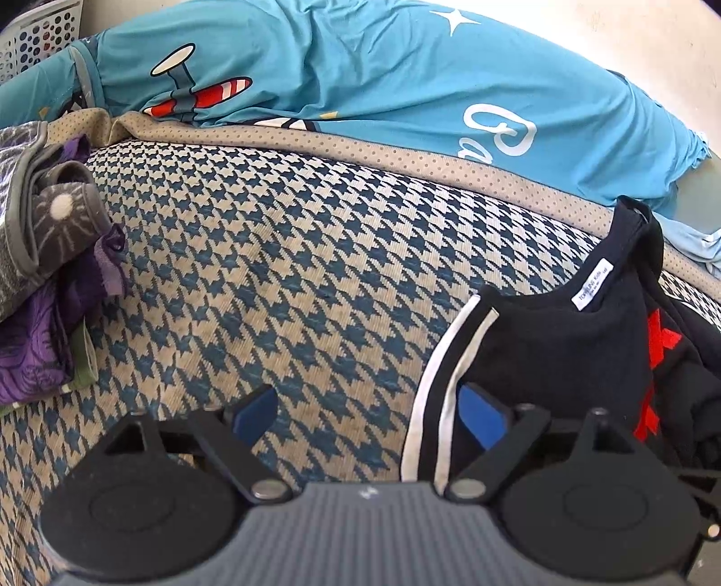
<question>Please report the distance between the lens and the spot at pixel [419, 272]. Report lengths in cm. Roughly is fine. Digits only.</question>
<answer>23</answer>
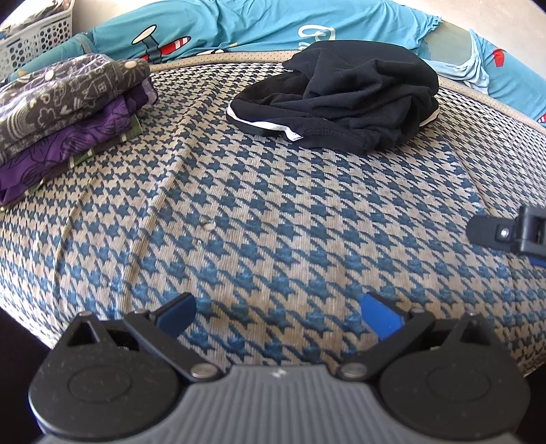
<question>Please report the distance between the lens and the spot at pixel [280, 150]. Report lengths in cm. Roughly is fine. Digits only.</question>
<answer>25</answer>
